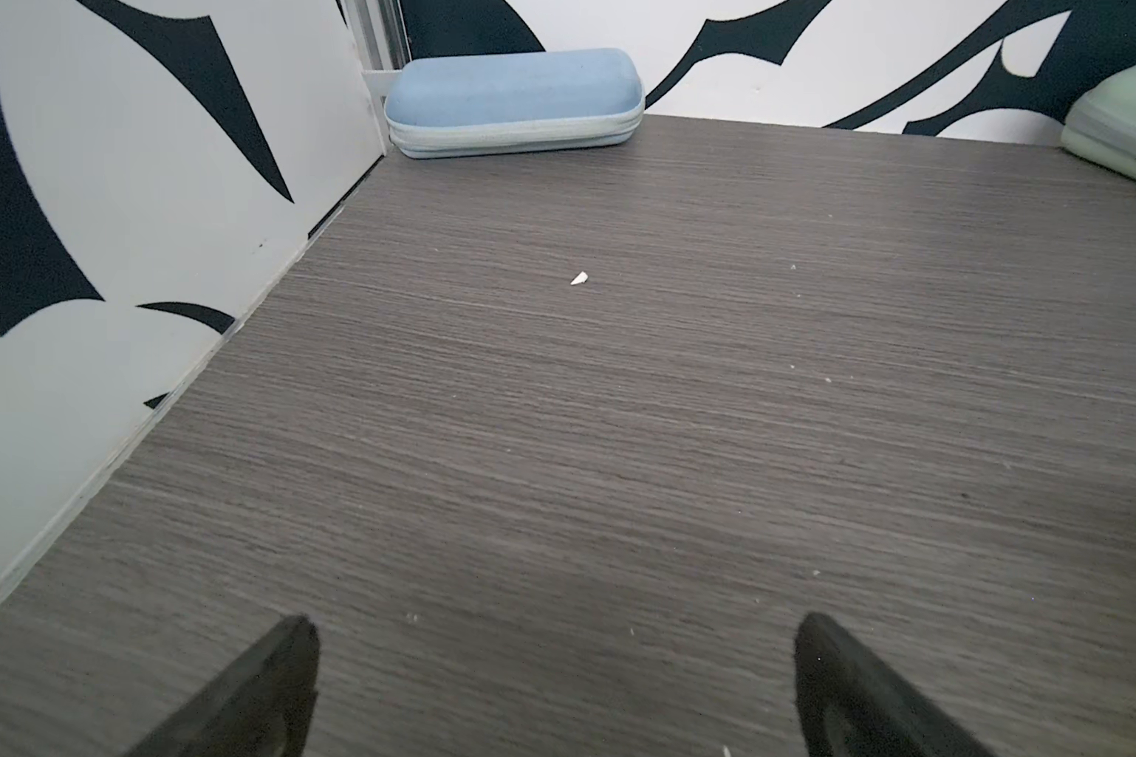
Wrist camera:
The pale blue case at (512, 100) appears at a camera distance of 33 cm.
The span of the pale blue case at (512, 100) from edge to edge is 7 cm.
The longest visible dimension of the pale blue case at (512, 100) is 17 cm.
